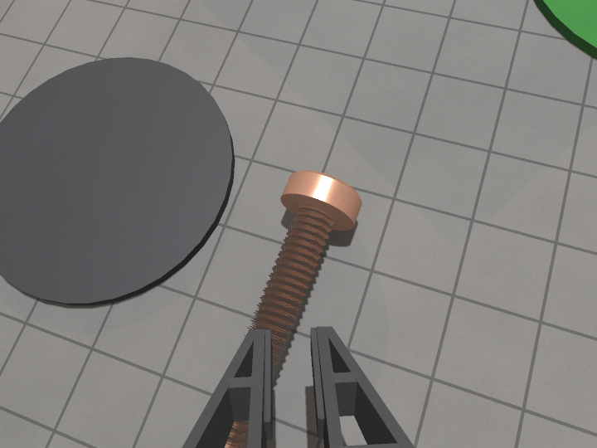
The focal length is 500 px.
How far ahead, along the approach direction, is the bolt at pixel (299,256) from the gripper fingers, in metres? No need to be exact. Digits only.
0.03

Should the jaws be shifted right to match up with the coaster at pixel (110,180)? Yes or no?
No

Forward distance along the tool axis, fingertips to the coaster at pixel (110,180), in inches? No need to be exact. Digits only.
3

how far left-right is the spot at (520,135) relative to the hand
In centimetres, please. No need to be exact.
right 8

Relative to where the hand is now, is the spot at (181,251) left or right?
left

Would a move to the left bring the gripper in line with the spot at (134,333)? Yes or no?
Yes

